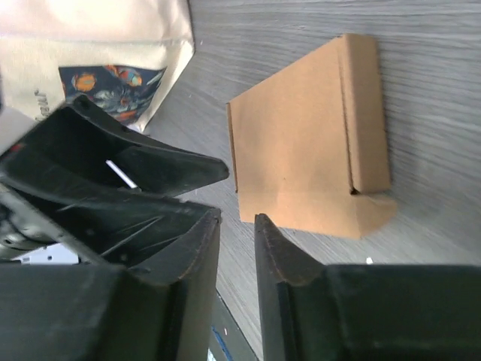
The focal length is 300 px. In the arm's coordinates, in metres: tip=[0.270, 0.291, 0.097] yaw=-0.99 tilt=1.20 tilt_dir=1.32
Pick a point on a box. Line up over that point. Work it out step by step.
Box: at (308, 131)
Going straight down, the gripper lands at: (314, 205)
Error right in the picture ≈ -0.008 m
Error up in the picture ≈ 0.045 m
Picture right, in the arm's axes = (cos(yaw), sin(yaw)) = (cos(-0.99), sin(-0.99)) = (0.549, -0.836)
Picture up, in the arm's axes = (-sin(yaw), cos(yaw)) = (0.836, 0.549)
Move = error right × picture right + error up × picture up = -0.008 × (0.549, -0.836) + 0.045 × (0.836, 0.549) = (0.033, 0.031) m
New position = tip + move = (0.270, 0.291) + (0.033, 0.031) = (0.303, 0.322) m
Distance to move = √(0.033² + 0.031²) = 0.045 m
Lined up before the move (within 0.02 m)? 0.045 ≥ 0.02, so no
